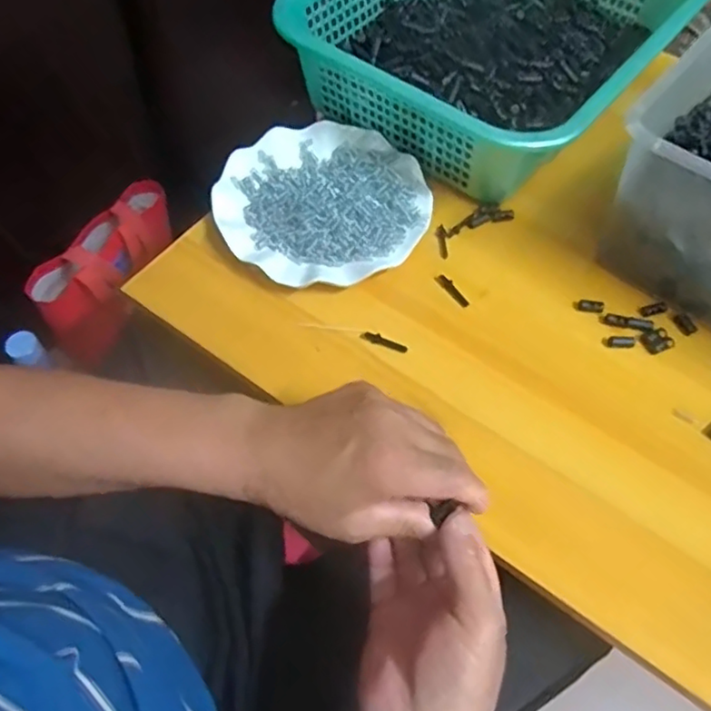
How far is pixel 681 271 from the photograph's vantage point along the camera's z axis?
1.666ft

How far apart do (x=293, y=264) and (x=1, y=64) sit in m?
0.466

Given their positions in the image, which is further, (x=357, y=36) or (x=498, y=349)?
(x=357, y=36)

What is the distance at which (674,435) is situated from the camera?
46.9 cm

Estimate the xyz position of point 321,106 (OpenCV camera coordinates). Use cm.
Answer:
(-3.3, -24.0, 60.1)

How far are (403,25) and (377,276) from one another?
0.926 feet

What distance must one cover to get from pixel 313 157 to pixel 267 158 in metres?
0.045

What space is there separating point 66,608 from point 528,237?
1.476ft

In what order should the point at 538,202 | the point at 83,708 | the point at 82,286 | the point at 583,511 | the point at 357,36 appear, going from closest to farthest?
the point at 83,708
the point at 583,511
the point at 538,202
the point at 357,36
the point at 82,286

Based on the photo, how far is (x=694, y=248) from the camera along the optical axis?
0.499m

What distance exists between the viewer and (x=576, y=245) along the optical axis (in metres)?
0.554

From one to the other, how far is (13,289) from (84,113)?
1.074ft

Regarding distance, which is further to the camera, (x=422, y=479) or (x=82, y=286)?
(x=82, y=286)

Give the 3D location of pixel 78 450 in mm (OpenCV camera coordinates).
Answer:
(-150, 52, 333)

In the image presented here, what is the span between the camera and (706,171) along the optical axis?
0.411 m

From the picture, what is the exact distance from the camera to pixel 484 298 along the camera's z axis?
0.523m

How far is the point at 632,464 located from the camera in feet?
1.503

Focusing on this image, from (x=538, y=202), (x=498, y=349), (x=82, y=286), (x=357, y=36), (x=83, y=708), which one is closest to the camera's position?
(x=83, y=708)

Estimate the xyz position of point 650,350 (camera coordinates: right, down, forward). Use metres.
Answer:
(0.229, -0.005, 0.501)

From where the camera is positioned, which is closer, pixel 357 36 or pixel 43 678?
pixel 43 678

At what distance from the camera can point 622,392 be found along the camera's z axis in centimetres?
48.6

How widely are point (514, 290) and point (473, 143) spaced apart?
0.408ft

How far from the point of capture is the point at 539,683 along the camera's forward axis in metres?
0.456
